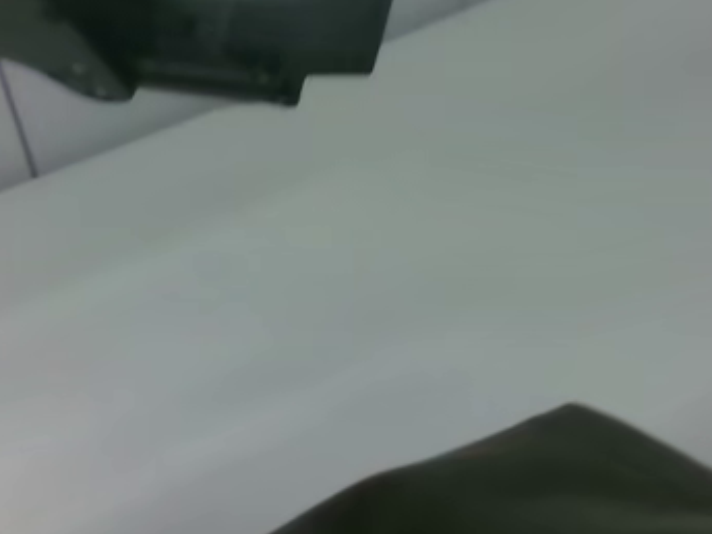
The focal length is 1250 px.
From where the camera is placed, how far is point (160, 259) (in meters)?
0.671

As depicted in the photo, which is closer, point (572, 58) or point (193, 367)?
point (193, 367)

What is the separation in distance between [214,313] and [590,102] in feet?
0.937

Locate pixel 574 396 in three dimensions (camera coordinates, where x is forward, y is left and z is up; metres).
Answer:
(0.471, -0.081, -0.048)

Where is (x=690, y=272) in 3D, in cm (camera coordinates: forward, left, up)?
(53.8, -14.2, -0.2)

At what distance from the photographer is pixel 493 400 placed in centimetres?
47.9

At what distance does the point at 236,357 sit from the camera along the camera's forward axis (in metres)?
0.552

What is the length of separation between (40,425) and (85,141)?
37.1cm

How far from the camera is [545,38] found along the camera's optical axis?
89.1 cm

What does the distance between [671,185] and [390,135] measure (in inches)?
8.14

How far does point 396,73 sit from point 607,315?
1.336ft

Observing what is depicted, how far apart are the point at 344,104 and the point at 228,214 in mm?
173

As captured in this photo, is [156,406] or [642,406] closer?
[642,406]

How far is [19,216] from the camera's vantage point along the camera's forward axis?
2.564ft

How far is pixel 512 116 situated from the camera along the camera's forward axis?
75.8 cm

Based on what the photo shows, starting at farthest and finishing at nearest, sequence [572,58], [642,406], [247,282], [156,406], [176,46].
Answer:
[572,58], [247,282], [156,406], [642,406], [176,46]

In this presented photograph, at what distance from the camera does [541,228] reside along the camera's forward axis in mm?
607

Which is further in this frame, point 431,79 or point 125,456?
point 431,79

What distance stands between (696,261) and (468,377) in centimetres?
12.2

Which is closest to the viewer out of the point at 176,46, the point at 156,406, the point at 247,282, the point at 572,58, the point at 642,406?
the point at 176,46

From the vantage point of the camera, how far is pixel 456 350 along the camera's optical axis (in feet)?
1.701

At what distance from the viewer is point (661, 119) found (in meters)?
0.704

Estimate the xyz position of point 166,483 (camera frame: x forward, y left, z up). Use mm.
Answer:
(475, 71, -81)
